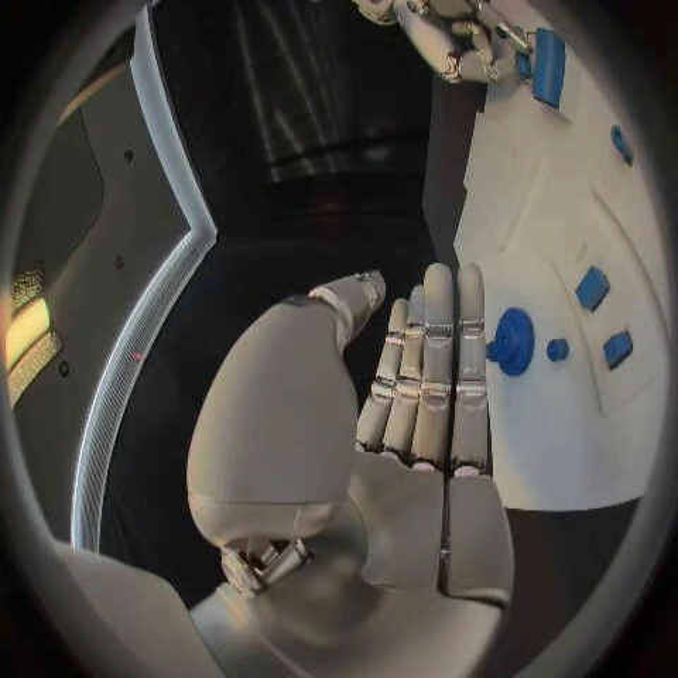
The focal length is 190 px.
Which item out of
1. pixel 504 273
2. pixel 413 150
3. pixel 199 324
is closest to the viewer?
pixel 504 273

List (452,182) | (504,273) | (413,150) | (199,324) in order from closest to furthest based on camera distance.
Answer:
(504,273), (452,182), (413,150), (199,324)

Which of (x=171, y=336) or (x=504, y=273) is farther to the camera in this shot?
(x=171, y=336)

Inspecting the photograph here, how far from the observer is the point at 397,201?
0.93m

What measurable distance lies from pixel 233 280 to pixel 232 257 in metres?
0.21

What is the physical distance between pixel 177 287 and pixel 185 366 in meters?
0.61

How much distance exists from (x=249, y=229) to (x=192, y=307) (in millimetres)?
595

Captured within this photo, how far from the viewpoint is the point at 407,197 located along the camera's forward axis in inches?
35.60

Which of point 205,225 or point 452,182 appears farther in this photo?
point 205,225

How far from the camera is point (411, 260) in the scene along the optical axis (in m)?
0.83

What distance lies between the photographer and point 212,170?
0.97m

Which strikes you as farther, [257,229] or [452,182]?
[257,229]

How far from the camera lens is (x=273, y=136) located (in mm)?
829

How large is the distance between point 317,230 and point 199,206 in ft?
3.08

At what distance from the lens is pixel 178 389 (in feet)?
2.71

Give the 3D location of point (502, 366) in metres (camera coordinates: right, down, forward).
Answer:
(0.193, 0.026, 0.185)

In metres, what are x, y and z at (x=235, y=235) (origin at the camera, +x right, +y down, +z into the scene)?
(-0.814, -0.638, 1.262)

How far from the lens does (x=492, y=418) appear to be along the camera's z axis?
0.22 metres

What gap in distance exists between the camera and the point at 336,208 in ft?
3.47

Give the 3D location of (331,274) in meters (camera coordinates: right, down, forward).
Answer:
(-0.050, -0.240, 0.871)

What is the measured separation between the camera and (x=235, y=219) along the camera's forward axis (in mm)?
1253

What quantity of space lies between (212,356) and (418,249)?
1.11 meters

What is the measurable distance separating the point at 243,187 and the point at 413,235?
1133 millimetres
